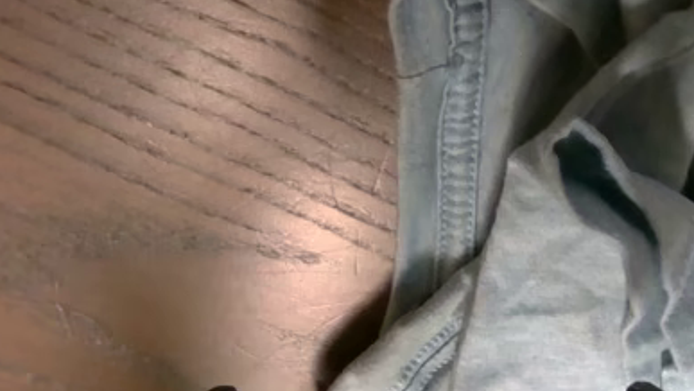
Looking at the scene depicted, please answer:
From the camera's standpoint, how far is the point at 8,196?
0.504 ft

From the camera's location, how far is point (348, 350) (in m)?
0.18

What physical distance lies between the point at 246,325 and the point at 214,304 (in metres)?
0.01

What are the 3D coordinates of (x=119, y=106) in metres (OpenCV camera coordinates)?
(-0.050, -0.020, 0.139)

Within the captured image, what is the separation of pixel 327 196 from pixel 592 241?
0.215ft

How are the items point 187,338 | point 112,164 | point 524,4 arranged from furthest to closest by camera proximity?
1. point 187,338
2. point 112,164
3. point 524,4

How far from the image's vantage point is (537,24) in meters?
0.12

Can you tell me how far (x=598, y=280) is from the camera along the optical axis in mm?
134

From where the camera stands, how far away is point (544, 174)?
0.12 meters

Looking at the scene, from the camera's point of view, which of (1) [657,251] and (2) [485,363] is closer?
(1) [657,251]

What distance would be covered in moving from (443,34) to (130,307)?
11.5 cm

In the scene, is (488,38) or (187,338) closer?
(488,38)

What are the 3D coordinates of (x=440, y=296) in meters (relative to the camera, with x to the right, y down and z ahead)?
(0.025, 0.026, 0.150)

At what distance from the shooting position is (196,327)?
0.573 feet

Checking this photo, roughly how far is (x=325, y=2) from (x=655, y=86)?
7.2cm

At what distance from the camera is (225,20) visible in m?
0.13

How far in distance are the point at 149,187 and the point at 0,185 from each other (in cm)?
3.5

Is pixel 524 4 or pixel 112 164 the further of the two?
pixel 112 164

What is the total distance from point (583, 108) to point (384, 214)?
57 mm

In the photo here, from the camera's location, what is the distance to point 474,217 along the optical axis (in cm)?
14.0

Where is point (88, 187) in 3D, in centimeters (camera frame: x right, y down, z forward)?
(-6.1, -0.2, 15.1)

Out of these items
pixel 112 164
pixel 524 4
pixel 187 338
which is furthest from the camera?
pixel 187 338

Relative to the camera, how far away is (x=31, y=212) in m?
0.16
